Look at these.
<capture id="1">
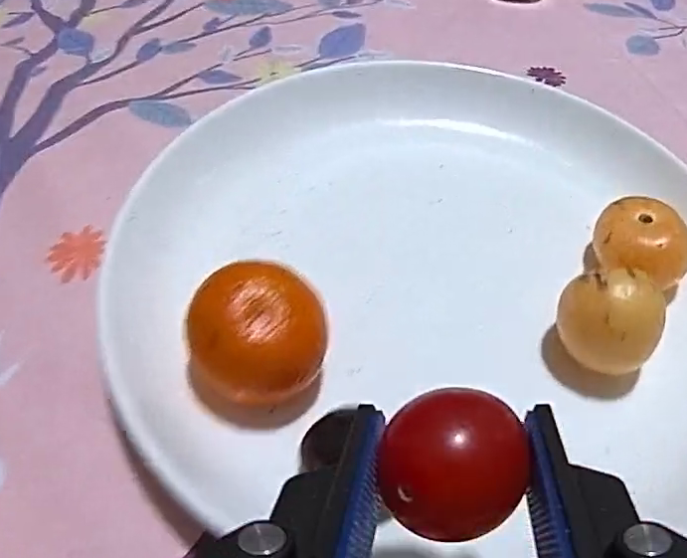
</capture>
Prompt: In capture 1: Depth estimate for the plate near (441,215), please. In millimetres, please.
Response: 268 millimetres

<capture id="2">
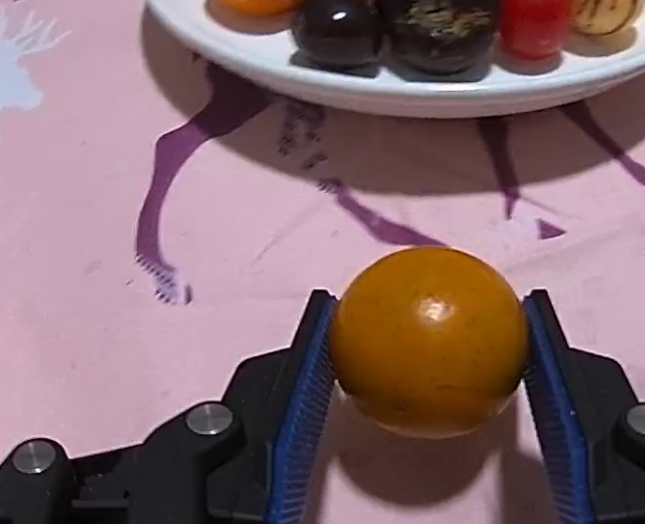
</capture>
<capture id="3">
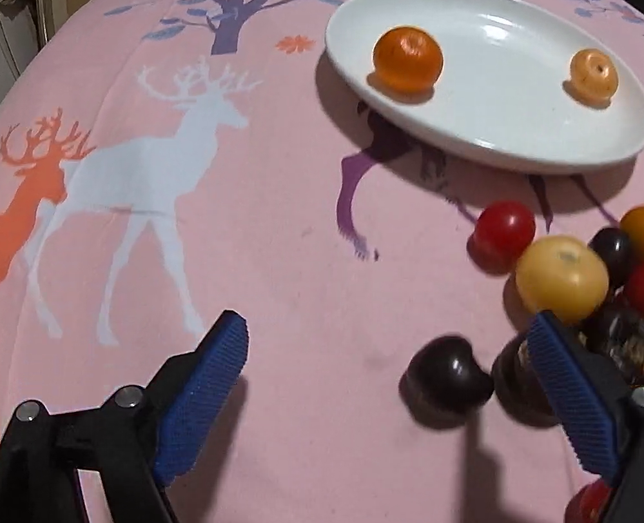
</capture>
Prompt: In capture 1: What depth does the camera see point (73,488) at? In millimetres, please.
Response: 189 millimetres

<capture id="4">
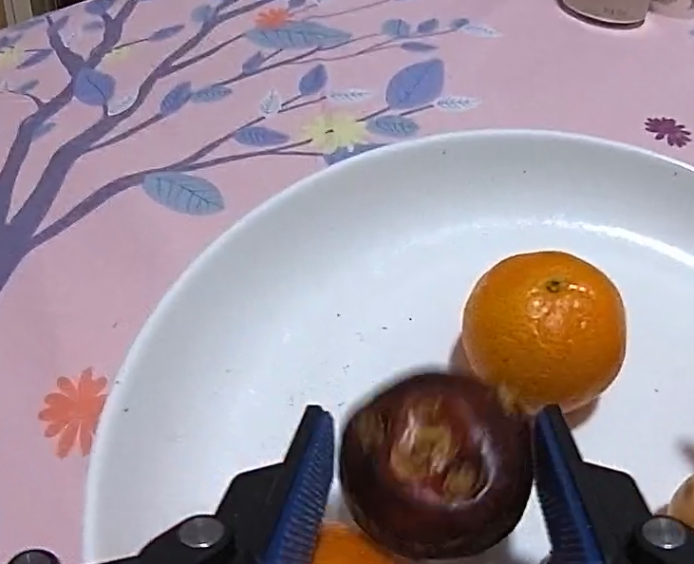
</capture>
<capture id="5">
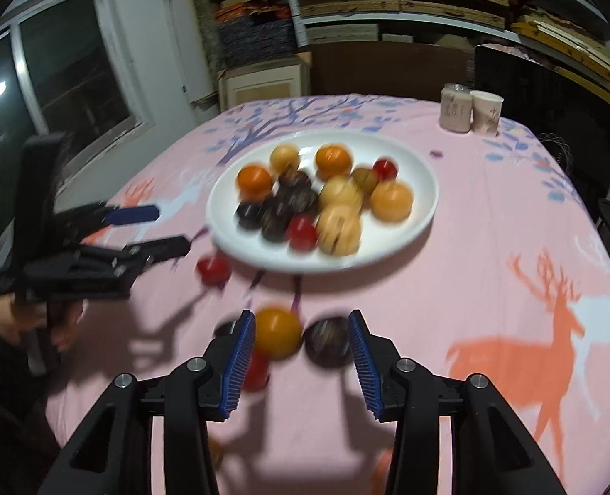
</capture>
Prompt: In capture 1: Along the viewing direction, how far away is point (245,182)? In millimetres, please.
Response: 268 millimetres

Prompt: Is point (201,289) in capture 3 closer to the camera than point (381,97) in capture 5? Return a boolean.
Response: true

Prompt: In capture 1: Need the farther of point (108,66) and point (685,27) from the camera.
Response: point (685,27)

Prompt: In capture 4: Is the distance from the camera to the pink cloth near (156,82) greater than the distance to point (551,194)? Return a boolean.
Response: true

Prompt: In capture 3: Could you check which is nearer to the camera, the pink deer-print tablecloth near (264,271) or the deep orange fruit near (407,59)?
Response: the pink deer-print tablecloth

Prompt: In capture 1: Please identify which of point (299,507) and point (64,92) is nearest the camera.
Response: point (299,507)

